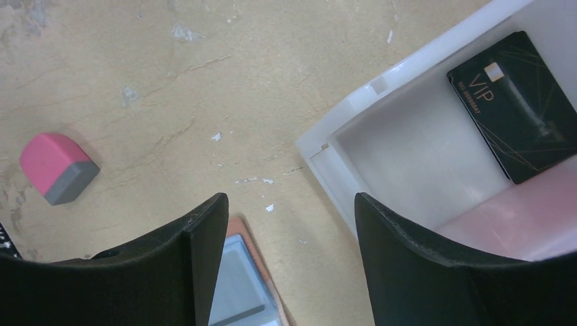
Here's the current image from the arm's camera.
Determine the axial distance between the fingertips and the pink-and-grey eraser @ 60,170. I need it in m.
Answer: ~0.065 meters.
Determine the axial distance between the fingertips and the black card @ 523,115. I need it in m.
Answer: ~0.070 meters.
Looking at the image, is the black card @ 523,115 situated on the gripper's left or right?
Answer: Right.
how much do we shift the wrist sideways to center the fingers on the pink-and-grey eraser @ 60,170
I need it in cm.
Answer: Left 18.7 centimeters.
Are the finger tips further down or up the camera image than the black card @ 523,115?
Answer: Down.
